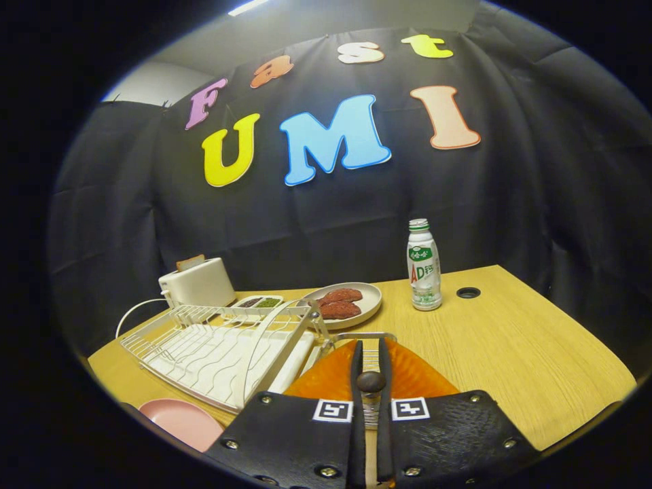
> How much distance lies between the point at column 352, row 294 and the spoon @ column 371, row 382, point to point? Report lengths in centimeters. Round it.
About 46 centimeters apart.
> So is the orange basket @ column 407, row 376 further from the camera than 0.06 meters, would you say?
Yep.
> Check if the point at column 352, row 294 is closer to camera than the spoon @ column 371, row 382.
Nope.
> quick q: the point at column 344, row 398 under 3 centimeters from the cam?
Nope.
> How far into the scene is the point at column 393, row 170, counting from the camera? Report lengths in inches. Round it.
About 23 inches.
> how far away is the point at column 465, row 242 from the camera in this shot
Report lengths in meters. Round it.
It's about 0.56 meters away.
